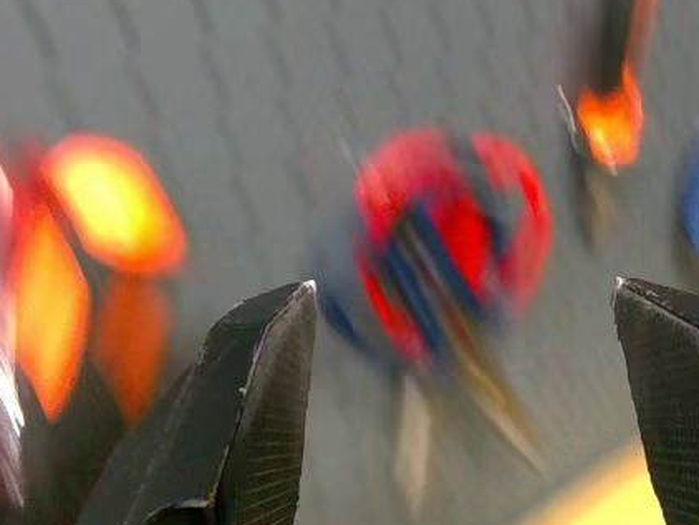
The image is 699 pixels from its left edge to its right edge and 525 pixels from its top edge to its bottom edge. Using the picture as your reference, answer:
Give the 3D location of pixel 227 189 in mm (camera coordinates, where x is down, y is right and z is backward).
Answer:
(-29, -48, -266)

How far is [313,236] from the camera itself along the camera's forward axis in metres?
0.290

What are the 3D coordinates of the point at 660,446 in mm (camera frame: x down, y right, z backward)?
(26, 44, -90)

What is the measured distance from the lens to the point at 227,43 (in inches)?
9.65

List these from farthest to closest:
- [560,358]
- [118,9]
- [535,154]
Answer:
1. [560,358]
2. [535,154]
3. [118,9]

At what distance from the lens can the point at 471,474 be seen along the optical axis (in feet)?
1.348

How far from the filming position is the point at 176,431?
69 millimetres

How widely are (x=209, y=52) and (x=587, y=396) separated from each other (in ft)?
1.110

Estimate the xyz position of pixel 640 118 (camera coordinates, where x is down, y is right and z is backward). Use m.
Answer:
(-0.084, 0.168, -0.362)

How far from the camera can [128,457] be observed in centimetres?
6.8

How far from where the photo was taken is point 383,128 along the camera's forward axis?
28.9cm

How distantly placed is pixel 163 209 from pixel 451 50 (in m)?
0.144

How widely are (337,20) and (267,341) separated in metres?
0.209

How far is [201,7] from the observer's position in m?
0.236

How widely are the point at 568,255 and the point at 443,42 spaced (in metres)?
0.155

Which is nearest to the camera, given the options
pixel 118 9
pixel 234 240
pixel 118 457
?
pixel 118 457

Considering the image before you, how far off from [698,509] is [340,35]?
0.752 ft

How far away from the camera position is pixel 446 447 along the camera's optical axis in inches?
15.33

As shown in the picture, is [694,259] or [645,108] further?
[694,259]

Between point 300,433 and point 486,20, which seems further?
point 486,20

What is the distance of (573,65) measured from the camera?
0.327 metres

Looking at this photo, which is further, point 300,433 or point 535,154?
point 535,154

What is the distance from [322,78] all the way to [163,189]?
0.077m
